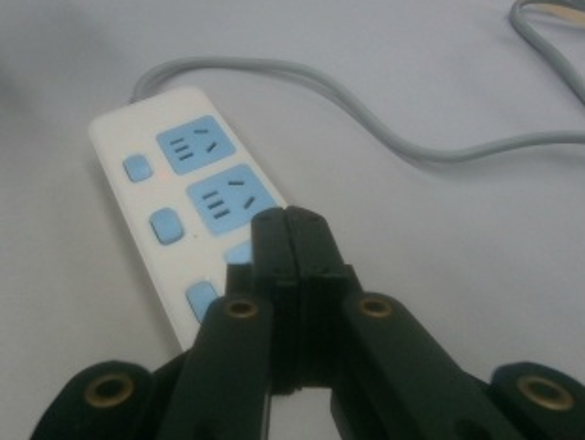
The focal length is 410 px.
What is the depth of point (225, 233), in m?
0.18
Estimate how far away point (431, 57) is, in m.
0.30
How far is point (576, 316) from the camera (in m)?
0.19
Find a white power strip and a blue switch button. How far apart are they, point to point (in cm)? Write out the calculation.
White power strip: pixel (191, 186), depth ≈ 20.1 cm
Blue switch button: pixel (167, 227), depth ≈ 18.7 cm
Difference in the image plane ≈ 2.2 cm
Depth difference = 20.1 - 18.7 = 1.4 cm
Distance = √(difference in the image plane² + depth difference²) = √(2.2² + 1.4²) = 2.6 cm
